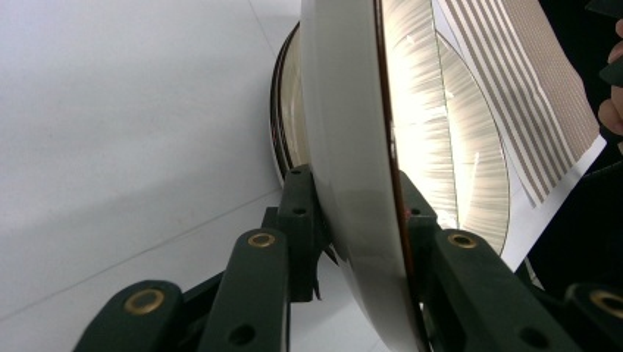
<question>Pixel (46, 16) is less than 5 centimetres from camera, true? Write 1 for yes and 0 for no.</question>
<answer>0</answer>
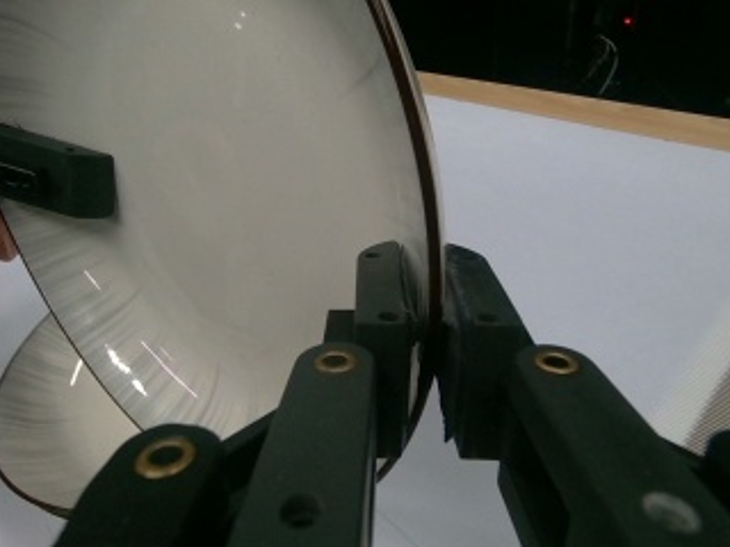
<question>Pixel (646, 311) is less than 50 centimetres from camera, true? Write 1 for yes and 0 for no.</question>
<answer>1</answer>
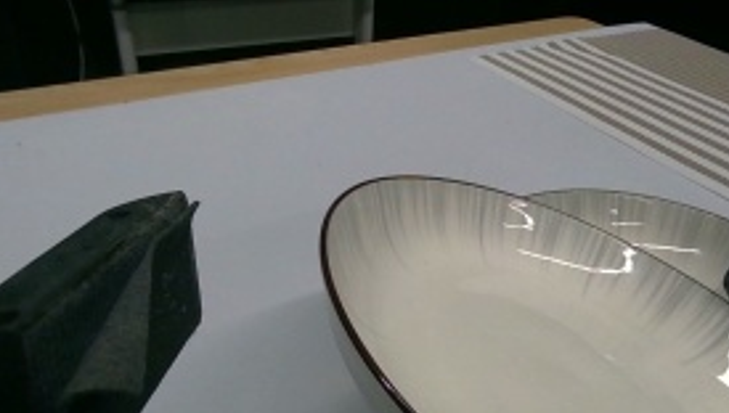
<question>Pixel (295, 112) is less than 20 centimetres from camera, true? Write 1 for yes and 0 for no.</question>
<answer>0</answer>
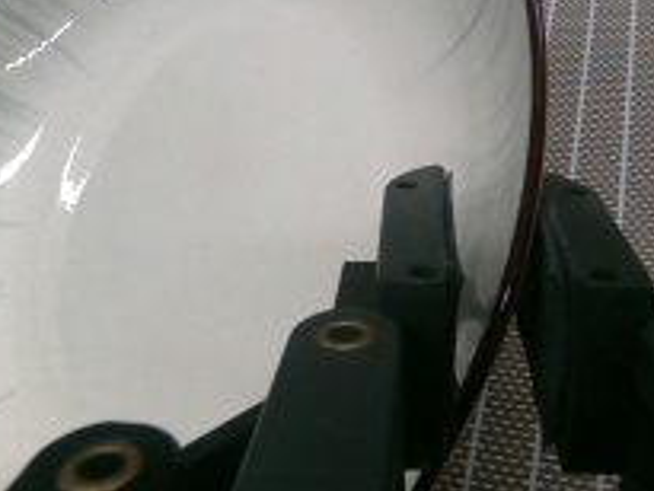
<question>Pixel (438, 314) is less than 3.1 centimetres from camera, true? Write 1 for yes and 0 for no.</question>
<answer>0</answer>
